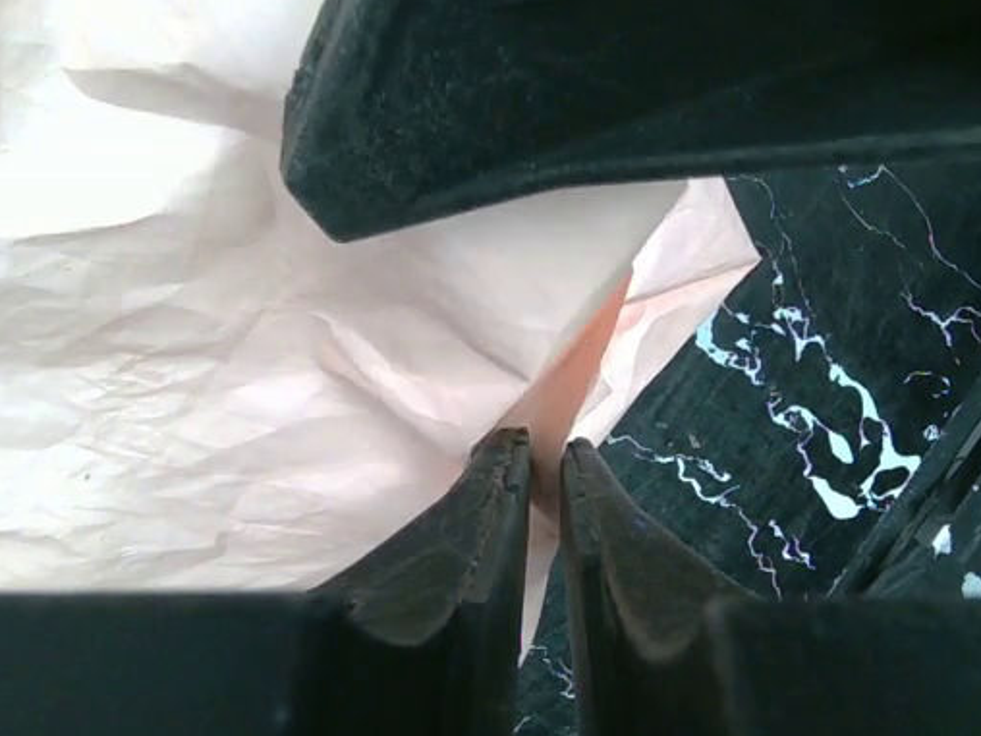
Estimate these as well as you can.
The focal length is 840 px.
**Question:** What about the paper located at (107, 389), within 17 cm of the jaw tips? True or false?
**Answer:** True

